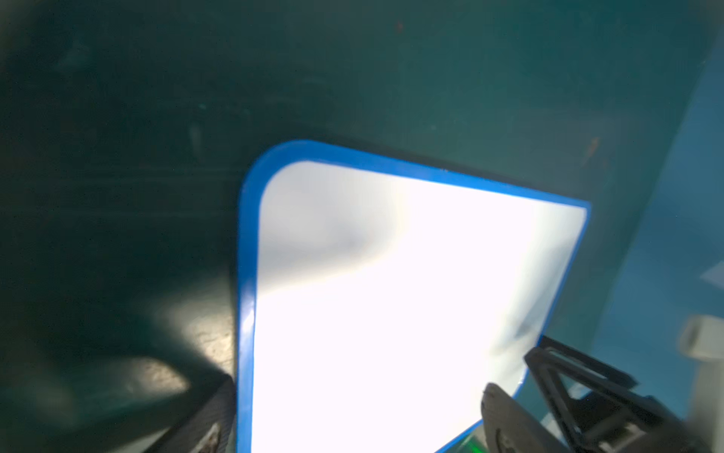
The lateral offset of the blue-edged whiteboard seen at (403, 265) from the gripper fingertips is 0.022 m right.
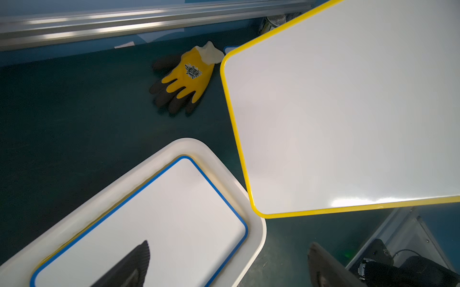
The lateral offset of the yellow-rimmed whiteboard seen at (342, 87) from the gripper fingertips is 0.117 m right.
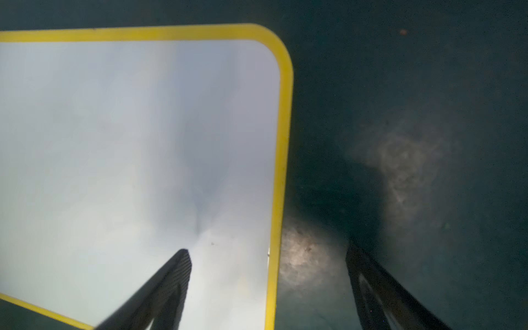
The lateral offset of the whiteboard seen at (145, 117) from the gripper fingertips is 0.071 m left.
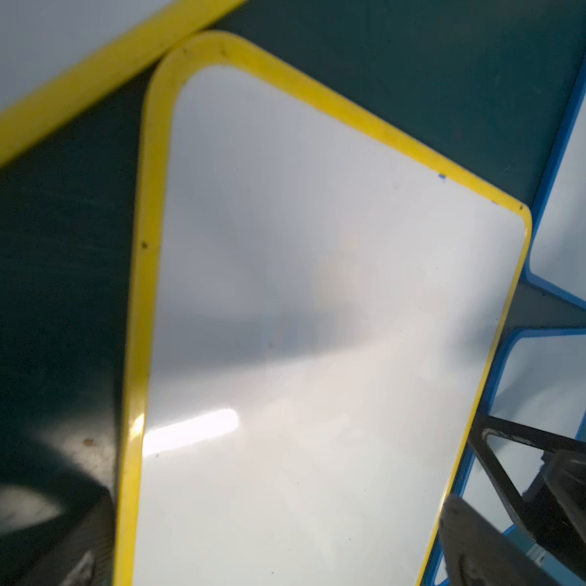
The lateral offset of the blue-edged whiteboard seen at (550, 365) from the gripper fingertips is 0.227 m right.
